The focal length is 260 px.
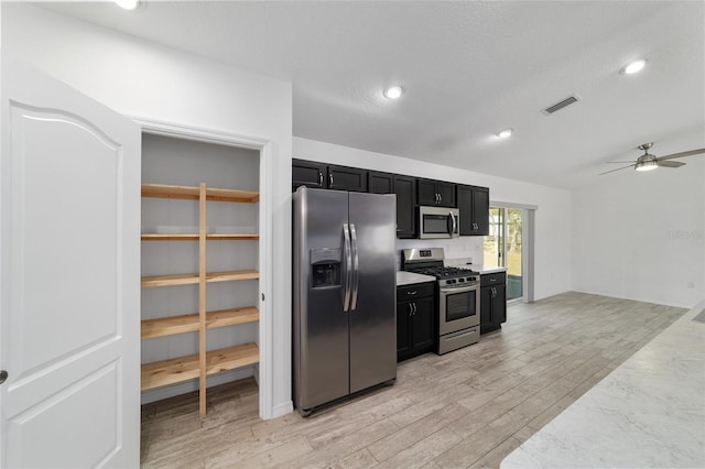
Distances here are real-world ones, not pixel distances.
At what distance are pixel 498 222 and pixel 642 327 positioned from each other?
107 inches

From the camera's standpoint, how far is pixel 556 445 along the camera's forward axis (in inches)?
27.5

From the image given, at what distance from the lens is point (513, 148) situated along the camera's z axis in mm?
3924

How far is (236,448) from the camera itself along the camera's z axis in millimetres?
1809

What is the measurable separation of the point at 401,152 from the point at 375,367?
2.85m

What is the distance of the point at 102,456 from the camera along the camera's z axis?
1372 mm

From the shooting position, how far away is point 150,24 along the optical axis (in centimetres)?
163

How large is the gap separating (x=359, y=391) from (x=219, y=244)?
1946 millimetres

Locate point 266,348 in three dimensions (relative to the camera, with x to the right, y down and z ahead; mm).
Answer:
(-699, 921, 2084)

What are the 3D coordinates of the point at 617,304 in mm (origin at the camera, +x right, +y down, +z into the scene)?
(5609, 1481, 5461)

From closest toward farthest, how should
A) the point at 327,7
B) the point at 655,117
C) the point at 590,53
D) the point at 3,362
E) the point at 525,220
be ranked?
the point at 3,362 → the point at 327,7 → the point at 590,53 → the point at 655,117 → the point at 525,220

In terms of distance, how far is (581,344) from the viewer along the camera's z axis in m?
3.57

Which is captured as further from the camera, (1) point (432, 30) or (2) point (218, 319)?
(2) point (218, 319)

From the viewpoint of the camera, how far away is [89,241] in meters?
1.31

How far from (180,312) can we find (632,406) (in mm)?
2961

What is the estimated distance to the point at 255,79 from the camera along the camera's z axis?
2.08m

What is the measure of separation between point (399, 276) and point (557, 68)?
2.64 metres

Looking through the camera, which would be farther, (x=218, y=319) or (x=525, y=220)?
(x=525, y=220)

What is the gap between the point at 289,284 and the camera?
2.20 m

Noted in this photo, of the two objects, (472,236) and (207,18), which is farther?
(472,236)

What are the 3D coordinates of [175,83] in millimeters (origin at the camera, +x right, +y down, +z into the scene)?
(-1242, -1064, 1812)

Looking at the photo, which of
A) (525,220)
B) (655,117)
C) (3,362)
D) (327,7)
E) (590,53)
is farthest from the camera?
(525,220)

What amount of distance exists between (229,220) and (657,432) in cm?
290
